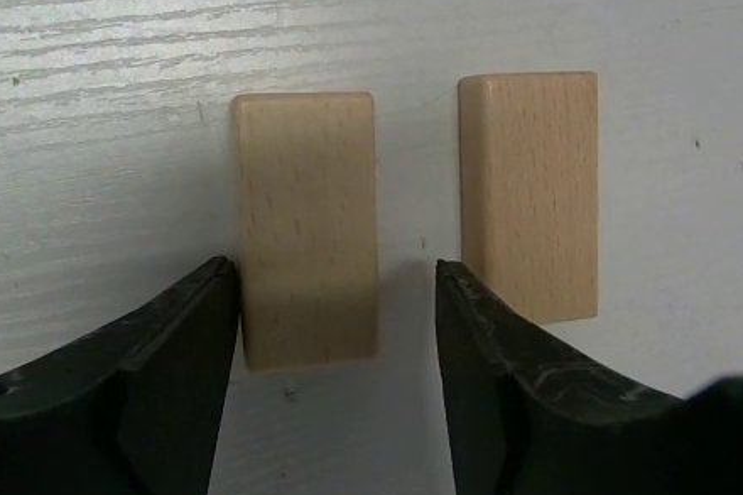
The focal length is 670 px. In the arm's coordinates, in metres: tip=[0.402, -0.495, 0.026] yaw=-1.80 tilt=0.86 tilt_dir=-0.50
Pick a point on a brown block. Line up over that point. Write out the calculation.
Brown block: at (527, 122)
Where the gripper would land: (334, 275)
Gap right in the picture ≈ 0.042 m
Gap up in the picture ≈ 0.035 m
Picture right, in the arm's axes = (cos(yaw), sin(yaw)) = (cos(-1.80), sin(-1.80)) = (-0.227, -0.974)
Picture up, in the arm's axes = (-sin(yaw), cos(yaw)) = (0.974, -0.227)
Move = gap right · picture right + gap up · picture up = 0.042 · (-0.227, -0.974) + 0.035 · (0.974, -0.227) = (0.025, -0.049) m
Goal = tip + move = (0.402, -0.495) + (0.025, -0.049) = (0.427, -0.544) m
Length of the move = √(0.025² + (-0.049)²) = 0.055 m
Lined up before moving (within 0.02 m)? 0.055 ≥ 0.02, so no
